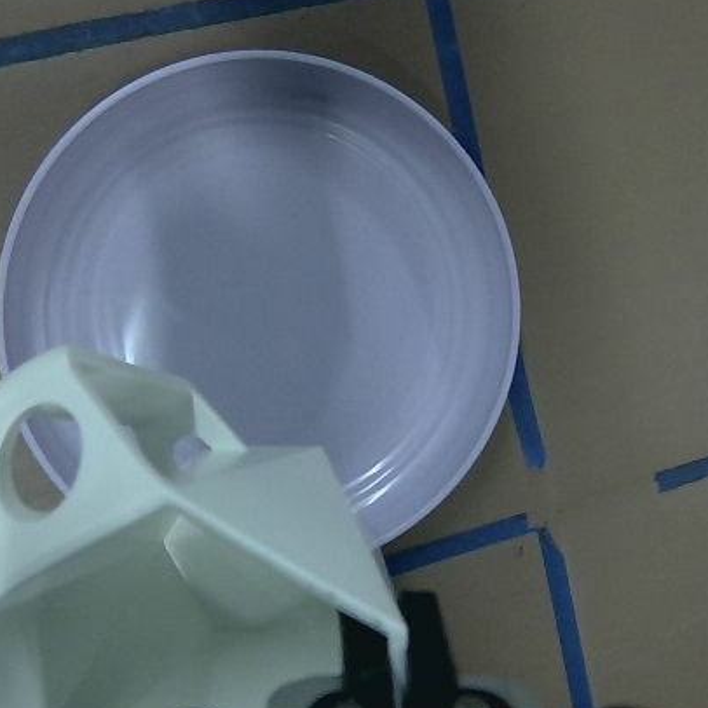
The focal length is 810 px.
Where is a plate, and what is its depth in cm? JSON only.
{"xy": [257, 225], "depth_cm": 32.3}
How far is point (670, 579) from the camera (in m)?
0.379
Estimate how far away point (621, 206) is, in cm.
35.3
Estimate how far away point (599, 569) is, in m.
0.372
